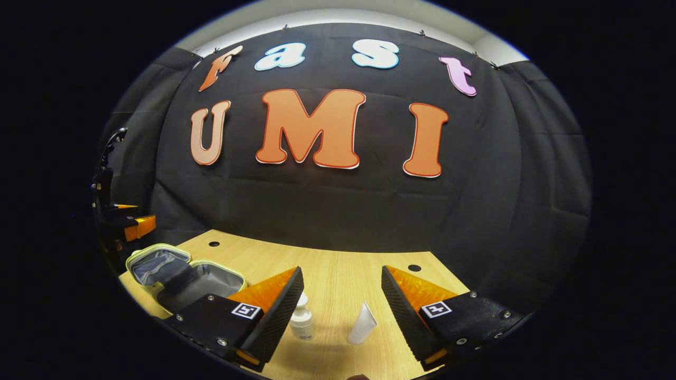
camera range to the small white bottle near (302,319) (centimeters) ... 20.2
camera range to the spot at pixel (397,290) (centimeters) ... 9.8
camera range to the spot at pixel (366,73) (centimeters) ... 46.5
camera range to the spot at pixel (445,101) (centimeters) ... 46.8
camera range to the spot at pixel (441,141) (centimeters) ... 51.6
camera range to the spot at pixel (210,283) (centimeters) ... 32.1
